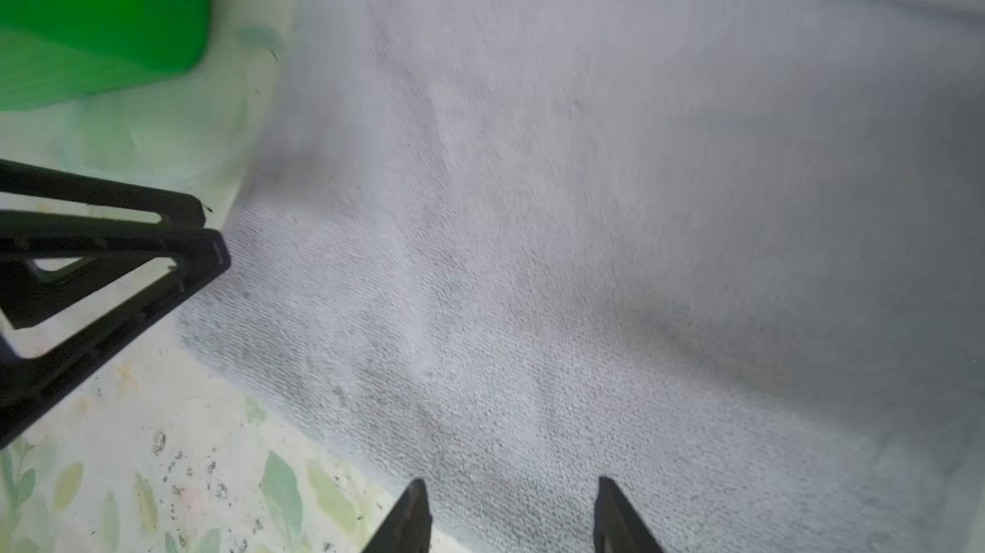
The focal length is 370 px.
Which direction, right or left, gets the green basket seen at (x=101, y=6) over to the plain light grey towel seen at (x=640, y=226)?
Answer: right
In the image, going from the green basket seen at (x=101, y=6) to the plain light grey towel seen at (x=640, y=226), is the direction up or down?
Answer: down
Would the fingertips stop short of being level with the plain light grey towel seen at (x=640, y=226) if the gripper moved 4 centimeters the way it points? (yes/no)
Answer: yes
